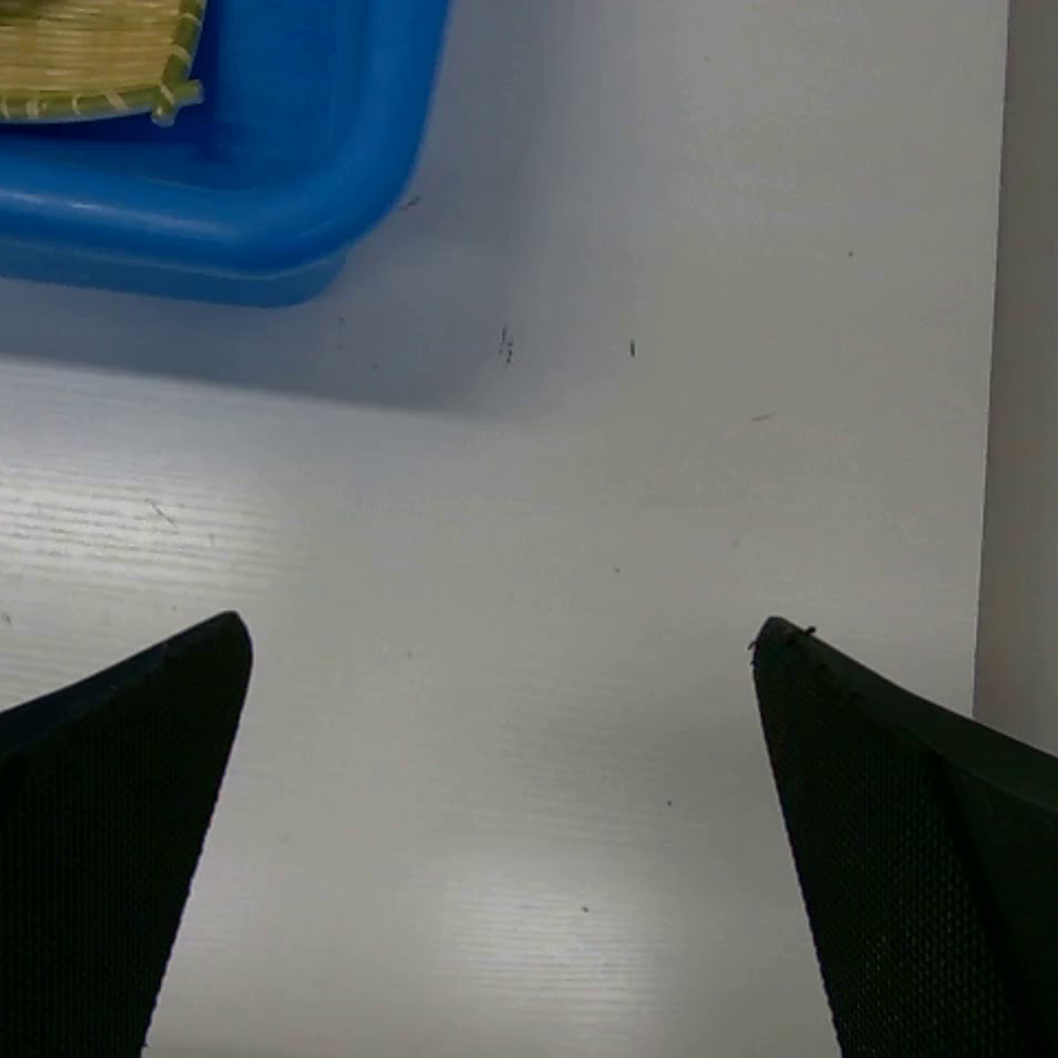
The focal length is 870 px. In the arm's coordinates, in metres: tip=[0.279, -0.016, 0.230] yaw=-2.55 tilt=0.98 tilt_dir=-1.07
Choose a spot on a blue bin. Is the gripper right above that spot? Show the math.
Blue bin: at (241, 203)
Spot straight below the gripper: (453, 623)
Error right in the image ≈ -0.061 m
Error up in the image ≈ 0.108 m
Image right, in the arm's axes = (cos(yaw), sin(yaw)) = (cos(-2.55), sin(-2.55)) = (-0.830, -0.558)
Image up, in the arm's axes = (-sin(yaw), cos(yaw)) = (0.558, -0.830)
Move = error right × image right + error up × image up = -0.061 × (-0.830, -0.558) + 0.108 × (0.558, -0.830) = (0.111, -0.056) m
Goal = tip + move = (0.279, -0.016) + (0.111, -0.056) = (0.390, -0.072) m
Distance to move = √(0.111² + (-0.056)²) = 0.124 m
Lined up (within 0.02 m)? 0.124 ≥ 0.02, so no
